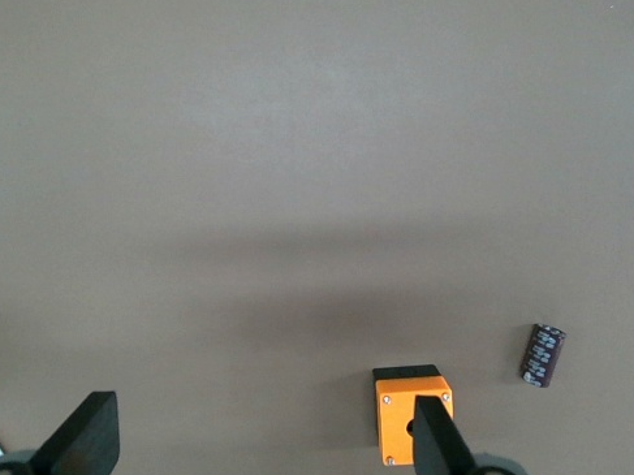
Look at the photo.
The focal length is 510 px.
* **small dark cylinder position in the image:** (542, 355)
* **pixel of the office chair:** Not in this picture.
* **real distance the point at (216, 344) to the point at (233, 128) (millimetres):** 236
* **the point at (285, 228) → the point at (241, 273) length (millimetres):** 69
